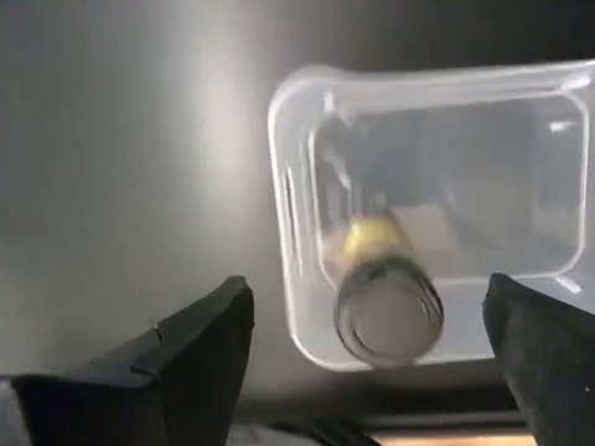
Which has the lower depth value, the spot at pixel (518, 335) or the spot at pixel (63, 364)? Tell me briefly.
Pretty sure it's the spot at pixel (518, 335).
Which has the lower depth value, the spot at pixel (301, 309) or the spot at pixel (498, 66)? Tell me briefly.
Pretty sure it's the spot at pixel (498, 66).
Work out how far the spot at pixel (332, 117) is from the camera's viewpoint. (Unit: centimetres) Tell me briefly.
Approximately 25.2 centimeters.
Estimate the true distance between the spot at pixel (63, 364) and the spot at pixel (361, 200). (Unit: centimetres) Tell me briefly.
roughly 25.0 centimeters
